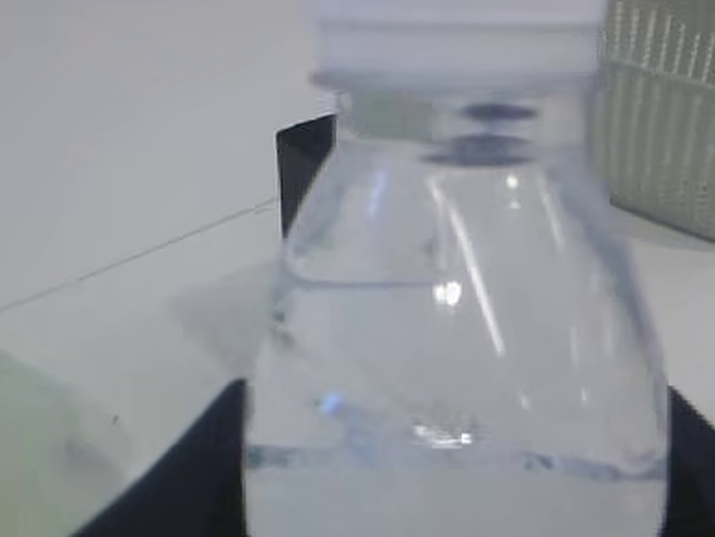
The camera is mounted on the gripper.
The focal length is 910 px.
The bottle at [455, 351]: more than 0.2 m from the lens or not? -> Nope.
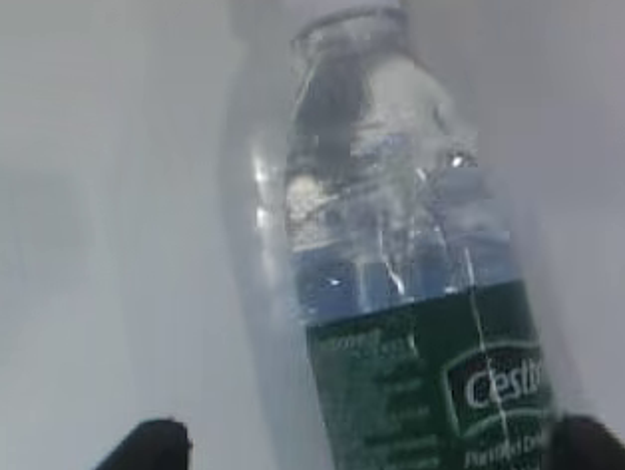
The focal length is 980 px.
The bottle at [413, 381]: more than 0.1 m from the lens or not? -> Yep.
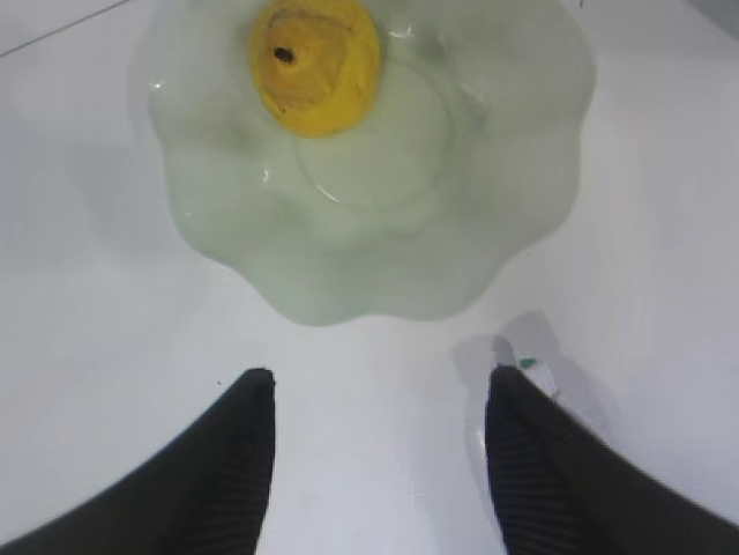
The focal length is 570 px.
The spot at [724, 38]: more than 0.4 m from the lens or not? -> Nope.
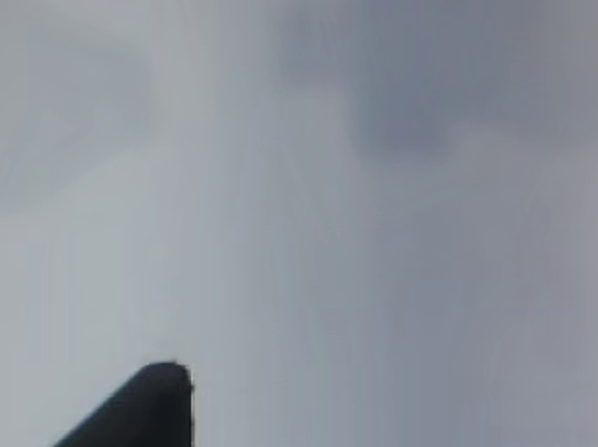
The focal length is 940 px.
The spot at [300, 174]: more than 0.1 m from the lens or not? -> Yep.
